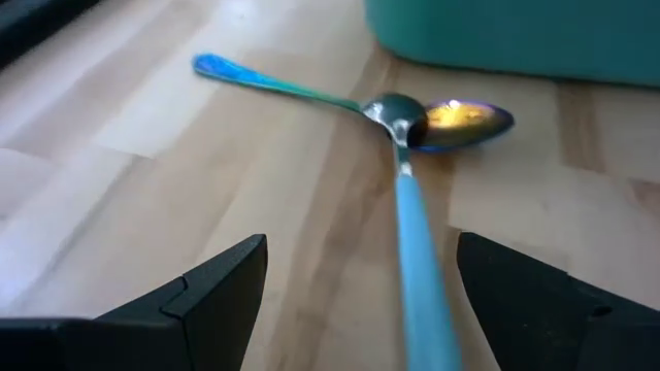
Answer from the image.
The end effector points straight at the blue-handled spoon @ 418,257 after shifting 1.9 centimeters right and 0.5 centimeters down.
